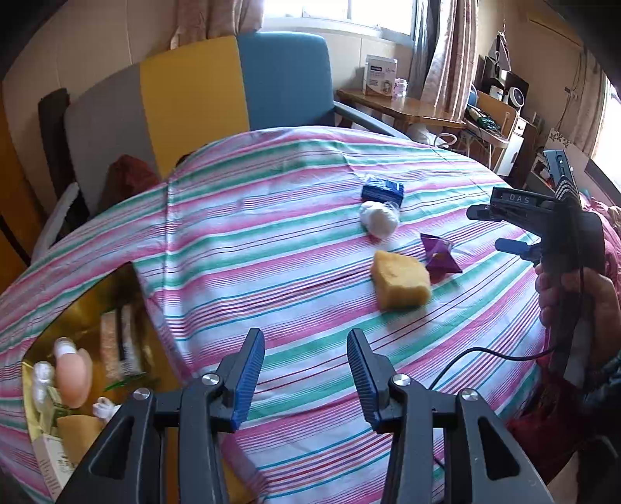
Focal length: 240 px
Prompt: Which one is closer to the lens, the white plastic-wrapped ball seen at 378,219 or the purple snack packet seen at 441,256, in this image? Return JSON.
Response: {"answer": "purple snack packet"}

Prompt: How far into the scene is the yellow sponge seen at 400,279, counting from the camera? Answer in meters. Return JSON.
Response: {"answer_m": 0.239}

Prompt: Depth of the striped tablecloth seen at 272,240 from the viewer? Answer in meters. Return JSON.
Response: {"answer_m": 0.318}

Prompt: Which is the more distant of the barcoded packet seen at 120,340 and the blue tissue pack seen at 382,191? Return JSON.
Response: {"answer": "blue tissue pack"}

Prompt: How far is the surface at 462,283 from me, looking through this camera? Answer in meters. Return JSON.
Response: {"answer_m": 0.278}

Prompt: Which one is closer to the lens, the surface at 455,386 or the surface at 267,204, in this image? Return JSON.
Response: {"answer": "surface at 455,386"}

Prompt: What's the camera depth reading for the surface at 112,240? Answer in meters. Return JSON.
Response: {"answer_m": 0.318}

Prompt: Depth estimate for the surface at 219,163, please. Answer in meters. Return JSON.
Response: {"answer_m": 0.397}

